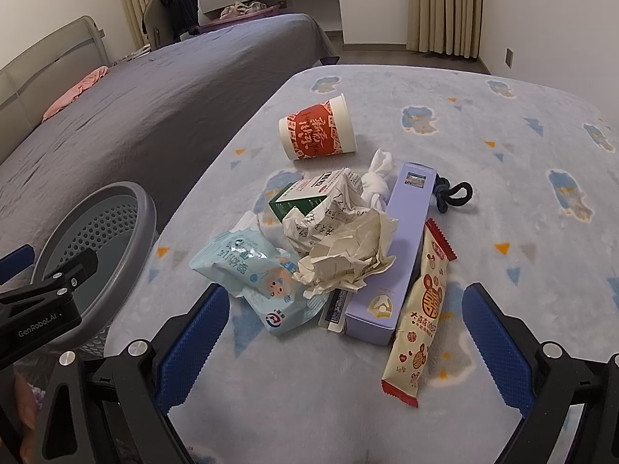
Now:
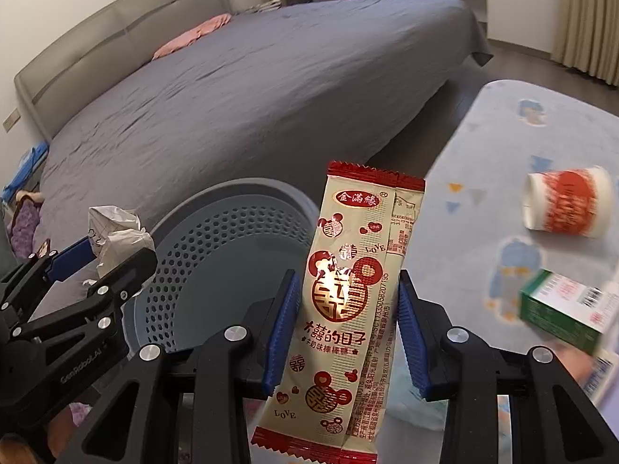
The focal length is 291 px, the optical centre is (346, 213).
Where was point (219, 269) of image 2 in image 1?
[101, 271]
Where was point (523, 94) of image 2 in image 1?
[324, 74]
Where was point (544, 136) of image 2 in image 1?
[330, 98]
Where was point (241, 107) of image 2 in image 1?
[105, 141]
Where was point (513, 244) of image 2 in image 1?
[279, 174]
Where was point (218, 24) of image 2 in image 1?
[97, 77]
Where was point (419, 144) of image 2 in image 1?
hidden
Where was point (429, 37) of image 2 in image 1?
[266, 53]
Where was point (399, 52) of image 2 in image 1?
[235, 71]
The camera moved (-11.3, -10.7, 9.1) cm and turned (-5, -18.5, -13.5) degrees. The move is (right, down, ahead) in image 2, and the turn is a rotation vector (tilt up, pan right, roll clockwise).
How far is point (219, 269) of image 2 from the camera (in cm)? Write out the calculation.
Match in image 1: (101, 271)
Lens distortion: too large to triangulate
Depth by eye ≈ 40.7 cm
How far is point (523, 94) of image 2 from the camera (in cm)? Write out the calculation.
Match in image 1: (324, 74)
Lens distortion: too large to triangulate
Depth by eye ≈ 40.9 cm
